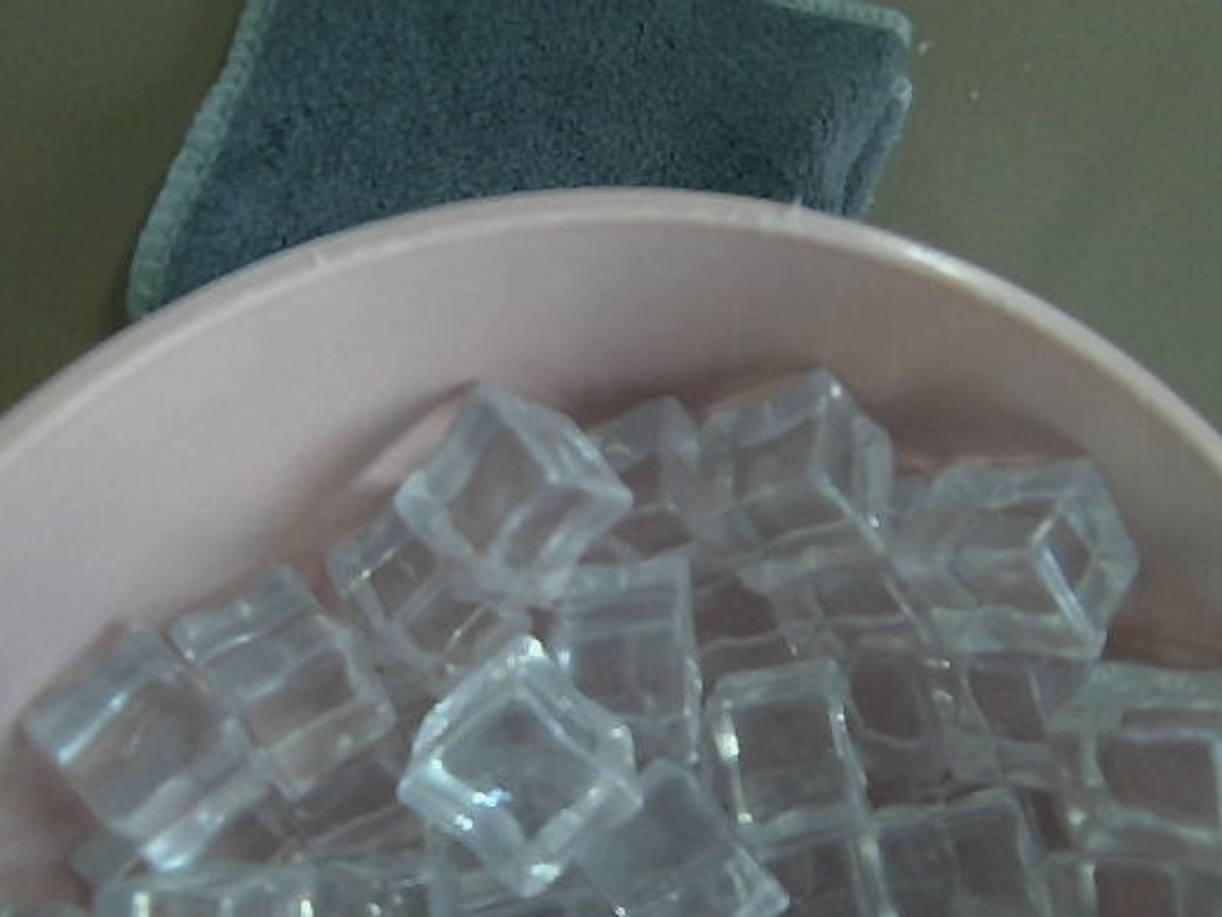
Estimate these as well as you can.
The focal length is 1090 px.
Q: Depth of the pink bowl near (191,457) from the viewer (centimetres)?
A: 12.7 centimetres.
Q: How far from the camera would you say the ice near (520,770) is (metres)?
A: 0.156 metres.
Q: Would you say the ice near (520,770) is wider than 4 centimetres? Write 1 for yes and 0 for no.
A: 0
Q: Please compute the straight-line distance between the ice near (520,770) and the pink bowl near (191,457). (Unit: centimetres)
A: 6.2 centimetres.
